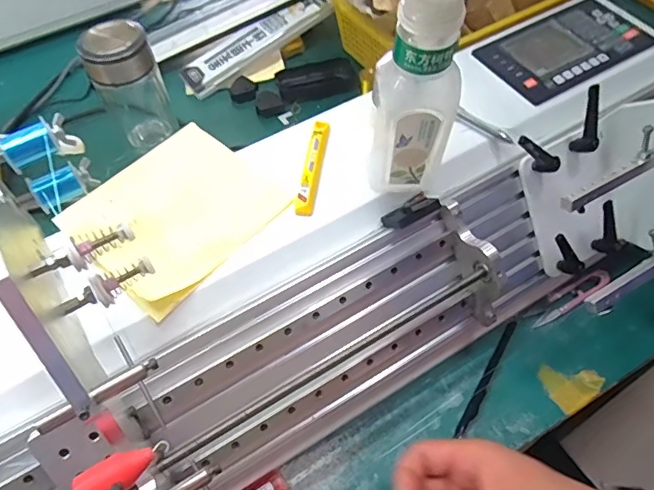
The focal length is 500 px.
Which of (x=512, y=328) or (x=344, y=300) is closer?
(x=344, y=300)

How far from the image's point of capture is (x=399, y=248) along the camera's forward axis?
1.379ft

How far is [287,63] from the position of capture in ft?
2.568

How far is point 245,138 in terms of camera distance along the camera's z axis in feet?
2.240

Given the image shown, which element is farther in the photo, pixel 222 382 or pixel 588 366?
pixel 588 366

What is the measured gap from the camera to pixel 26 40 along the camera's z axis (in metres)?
0.821

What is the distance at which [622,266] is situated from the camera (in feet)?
1.667

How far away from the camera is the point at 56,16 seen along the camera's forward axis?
0.800 m

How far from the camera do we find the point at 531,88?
49.0 cm

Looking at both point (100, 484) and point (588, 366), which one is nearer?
point (100, 484)

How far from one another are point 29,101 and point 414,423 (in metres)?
0.692

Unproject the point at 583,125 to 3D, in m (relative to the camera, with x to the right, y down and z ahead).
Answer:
(0.223, -0.103, 0.448)

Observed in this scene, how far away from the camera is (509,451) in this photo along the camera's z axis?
34.0 cm

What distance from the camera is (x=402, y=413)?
44.9 centimetres

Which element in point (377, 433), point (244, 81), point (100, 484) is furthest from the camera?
point (244, 81)

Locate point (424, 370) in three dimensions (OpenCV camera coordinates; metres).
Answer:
(0.093, 0.121, 0.475)

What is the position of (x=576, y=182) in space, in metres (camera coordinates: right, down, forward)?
(0.229, -0.057, 0.472)

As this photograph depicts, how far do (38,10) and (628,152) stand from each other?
32.59 inches

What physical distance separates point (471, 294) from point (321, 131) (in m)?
0.197

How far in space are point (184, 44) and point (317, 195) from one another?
0.473 m

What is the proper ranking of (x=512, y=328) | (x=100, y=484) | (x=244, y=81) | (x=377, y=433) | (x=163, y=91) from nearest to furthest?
1. (x=100, y=484)
2. (x=377, y=433)
3. (x=512, y=328)
4. (x=163, y=91)
5. (x=244, y=81)

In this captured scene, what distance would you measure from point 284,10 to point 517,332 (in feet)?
1.845

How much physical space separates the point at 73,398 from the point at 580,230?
0.445m
